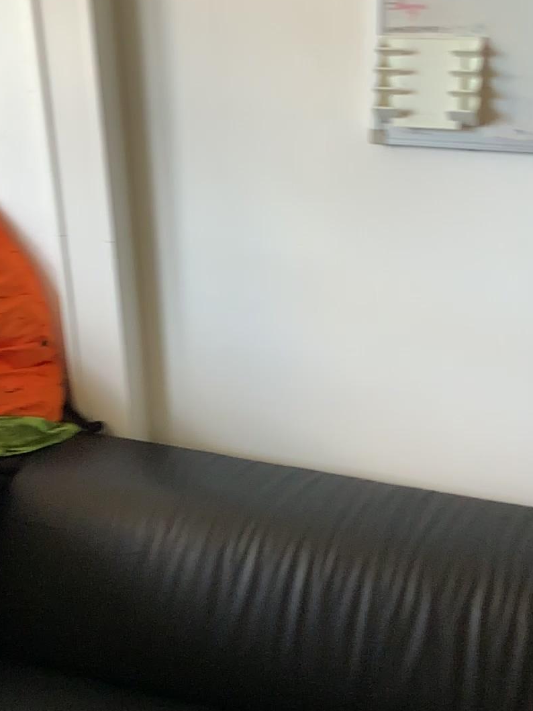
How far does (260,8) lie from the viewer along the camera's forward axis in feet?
5.47

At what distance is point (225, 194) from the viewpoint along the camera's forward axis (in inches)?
71.7

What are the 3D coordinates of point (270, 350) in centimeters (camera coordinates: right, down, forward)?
(1, -1, 191)

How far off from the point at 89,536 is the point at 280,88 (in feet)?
2.66

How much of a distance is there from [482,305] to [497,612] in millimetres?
476

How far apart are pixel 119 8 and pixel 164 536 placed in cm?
88

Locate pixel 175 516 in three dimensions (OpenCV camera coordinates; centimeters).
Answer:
(-15, 27, 179)

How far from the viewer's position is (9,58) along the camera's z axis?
187 cm

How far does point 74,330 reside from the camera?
2.02 meters

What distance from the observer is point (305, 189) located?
175 centimetres

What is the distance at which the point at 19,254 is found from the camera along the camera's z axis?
199 cm

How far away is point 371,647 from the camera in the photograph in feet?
5.40

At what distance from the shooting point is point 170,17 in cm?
173

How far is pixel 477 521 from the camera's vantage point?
178 centimetres

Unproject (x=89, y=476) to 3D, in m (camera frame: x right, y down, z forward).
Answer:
(-0.31, 0.21, 1.88)
